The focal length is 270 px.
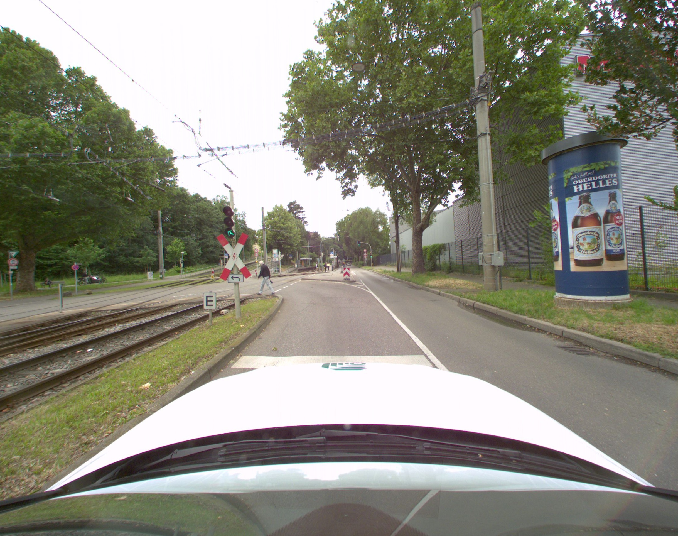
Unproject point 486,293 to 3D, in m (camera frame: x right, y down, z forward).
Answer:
(5.44, 0.90, 9.95)

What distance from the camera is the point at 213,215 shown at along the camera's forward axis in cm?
6819

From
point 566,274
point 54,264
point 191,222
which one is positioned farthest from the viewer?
point 191,222

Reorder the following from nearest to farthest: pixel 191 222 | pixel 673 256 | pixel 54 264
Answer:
pixel 673 256, pixel 54 264, pixel 191 222

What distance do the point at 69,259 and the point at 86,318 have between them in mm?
46884

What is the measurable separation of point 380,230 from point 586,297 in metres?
70.6

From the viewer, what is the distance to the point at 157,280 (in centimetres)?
4133

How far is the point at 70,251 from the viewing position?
38.5m

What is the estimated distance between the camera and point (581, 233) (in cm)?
648

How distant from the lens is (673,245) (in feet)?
45.4

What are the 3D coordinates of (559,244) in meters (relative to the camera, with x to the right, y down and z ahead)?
(5.71, -0.61, 6.96)

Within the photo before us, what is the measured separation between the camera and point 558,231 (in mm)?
6944

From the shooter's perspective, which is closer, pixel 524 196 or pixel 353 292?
pixel 353 292

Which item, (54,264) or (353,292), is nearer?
(353,292)

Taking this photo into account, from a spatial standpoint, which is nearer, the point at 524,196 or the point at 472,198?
the point at 472,198

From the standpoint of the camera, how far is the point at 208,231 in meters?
65.3

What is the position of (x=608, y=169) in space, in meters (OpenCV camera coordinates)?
(6.31, -2.28, 6.23)

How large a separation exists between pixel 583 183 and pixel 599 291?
8.36ft

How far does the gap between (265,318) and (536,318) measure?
655 centimetres

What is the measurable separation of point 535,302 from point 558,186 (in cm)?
306

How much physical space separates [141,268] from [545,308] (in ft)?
208

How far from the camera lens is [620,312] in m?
5.80

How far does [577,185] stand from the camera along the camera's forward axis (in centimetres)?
648
